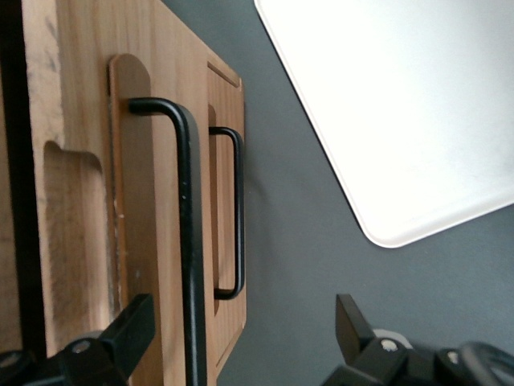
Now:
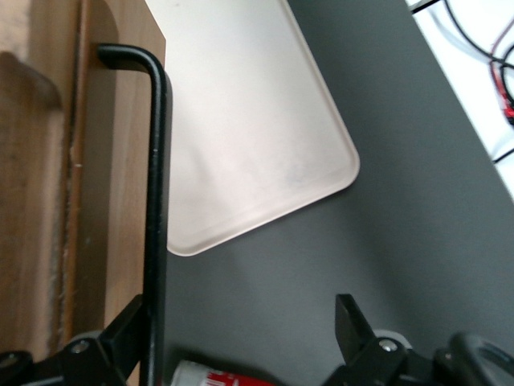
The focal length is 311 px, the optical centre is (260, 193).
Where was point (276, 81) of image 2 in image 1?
[494, 52]
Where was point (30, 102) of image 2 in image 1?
moved
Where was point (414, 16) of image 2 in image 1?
out of view
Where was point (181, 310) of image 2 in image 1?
[383, 299]
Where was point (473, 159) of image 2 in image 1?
out of view
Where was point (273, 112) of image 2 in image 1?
[489, 90]
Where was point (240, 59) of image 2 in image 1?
[447, 30]
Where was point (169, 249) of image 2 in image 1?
[367, 240]
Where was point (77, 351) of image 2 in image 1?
on the gripper
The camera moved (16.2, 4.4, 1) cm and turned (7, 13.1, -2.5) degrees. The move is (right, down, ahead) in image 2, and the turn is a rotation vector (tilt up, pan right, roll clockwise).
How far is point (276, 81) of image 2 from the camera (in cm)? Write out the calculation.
Match in image 1: (494, 52)
Lens distortion: small
With the camera's turn undone = (494, 52) rotated by (-7, -13.1, 2.5) degrees = (395, 117)
Disparity in x = 395 - 276 = 119 px
Pixels from centre = 395 - 260 = 135 px
Depth = (focal length · move right - pixels from centre · move ahead) / disparity = (311 · 16.2 - 135 · 1) / 119 = (5038.2 - 135) / 119 = 4903.2 / 119 = 41.2 cm
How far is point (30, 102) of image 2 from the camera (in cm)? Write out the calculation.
Match in image 1: it moved, so can't triangulate
Depth ≈ 11.8 cm
